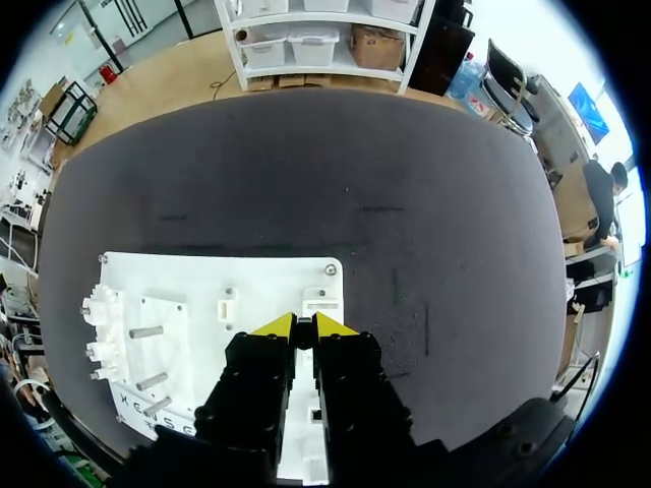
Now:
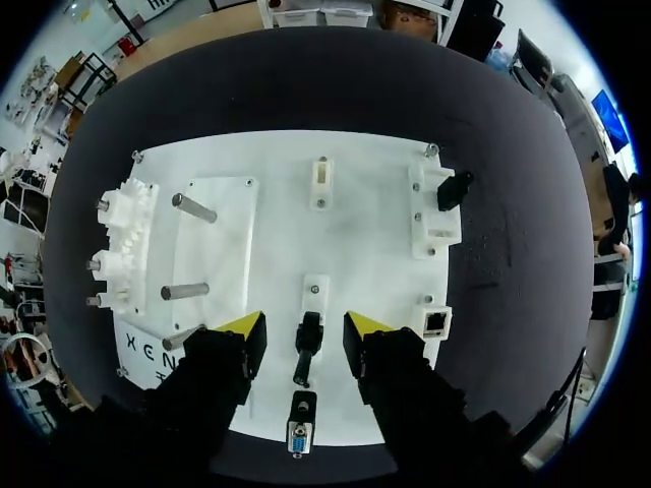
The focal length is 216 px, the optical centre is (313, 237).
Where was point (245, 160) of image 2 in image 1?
[177, 283]
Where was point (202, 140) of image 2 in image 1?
[147, 257]
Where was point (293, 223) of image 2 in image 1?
[214, 339]
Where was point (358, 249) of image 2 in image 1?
hidden
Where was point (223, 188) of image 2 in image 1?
[164, 308]
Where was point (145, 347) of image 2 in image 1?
[135, 404]
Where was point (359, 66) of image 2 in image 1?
[277, 159]
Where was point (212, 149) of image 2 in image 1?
[154, 268]
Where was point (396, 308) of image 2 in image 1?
[296, 400]
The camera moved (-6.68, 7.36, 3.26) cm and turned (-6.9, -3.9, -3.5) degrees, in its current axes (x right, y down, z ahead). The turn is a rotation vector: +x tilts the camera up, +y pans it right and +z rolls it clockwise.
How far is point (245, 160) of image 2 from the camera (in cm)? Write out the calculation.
Same point in image 1: (177, 283)
Lens distortion: too large to triangulate
Depth by eye ≈ 15.1 cm
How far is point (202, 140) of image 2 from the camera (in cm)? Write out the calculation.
Same point in image 1: (147, 257)
Lens distortion: too large to triangulate
Depth by eye ≈ 15.8 cm
